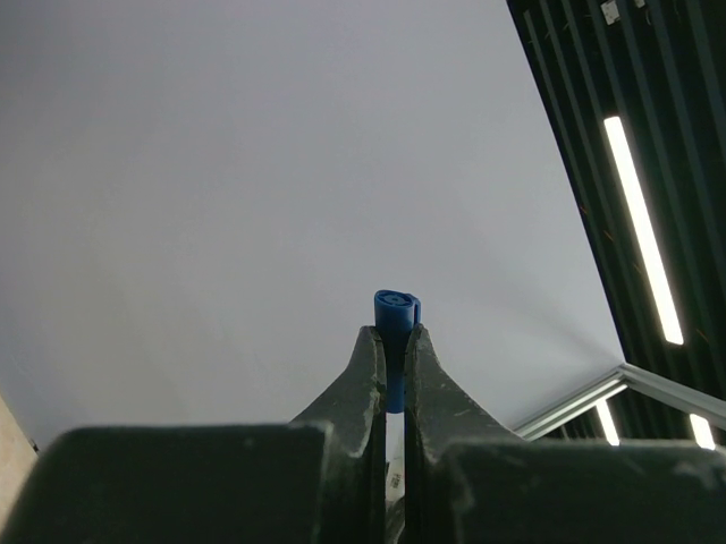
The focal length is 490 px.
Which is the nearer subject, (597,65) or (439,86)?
(439,86)

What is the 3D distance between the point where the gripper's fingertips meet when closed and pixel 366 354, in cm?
2.6

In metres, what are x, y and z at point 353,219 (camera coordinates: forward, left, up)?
(0.812, 0.014, 0.087)

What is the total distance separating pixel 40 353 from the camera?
29.05 inches

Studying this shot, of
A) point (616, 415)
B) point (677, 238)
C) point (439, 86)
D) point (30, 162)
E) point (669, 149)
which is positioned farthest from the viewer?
point (616, 415)

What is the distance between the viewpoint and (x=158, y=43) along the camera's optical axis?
729 millimetres

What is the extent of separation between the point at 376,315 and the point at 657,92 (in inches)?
100.23

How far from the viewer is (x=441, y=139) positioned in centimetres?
82.9

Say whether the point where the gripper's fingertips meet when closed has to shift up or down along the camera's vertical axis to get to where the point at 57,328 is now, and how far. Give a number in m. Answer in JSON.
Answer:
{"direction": "down", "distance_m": 0.062}

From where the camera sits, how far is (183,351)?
0.78 metres

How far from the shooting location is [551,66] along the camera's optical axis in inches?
104.60

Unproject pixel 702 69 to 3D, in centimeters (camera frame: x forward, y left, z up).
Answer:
(192.5, -141.6, 84.5)

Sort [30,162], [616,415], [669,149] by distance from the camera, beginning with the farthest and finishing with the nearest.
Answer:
[616,415] → [669,149] → [30,162]

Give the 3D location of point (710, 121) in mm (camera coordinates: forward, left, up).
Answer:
(2043, -1538, 666)

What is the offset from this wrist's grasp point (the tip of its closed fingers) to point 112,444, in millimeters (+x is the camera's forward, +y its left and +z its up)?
(-114, 28, 7)

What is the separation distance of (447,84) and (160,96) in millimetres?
452

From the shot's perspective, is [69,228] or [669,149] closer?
[69,228]

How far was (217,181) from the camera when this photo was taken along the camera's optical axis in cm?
76.4

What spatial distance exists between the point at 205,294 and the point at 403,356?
69.2 centimetres

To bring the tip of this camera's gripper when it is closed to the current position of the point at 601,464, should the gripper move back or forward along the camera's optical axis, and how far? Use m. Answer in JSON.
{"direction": "back", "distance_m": 0.117}

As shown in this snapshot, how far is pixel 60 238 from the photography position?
28.69 inches

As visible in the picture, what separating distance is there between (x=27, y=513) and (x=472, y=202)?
2.814 ft

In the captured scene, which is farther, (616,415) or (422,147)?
(616,415)

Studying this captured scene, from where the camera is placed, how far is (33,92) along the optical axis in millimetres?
704

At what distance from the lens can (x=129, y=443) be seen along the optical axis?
0.04 meters

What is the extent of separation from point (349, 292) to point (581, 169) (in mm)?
2462

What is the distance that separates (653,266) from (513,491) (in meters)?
2.83
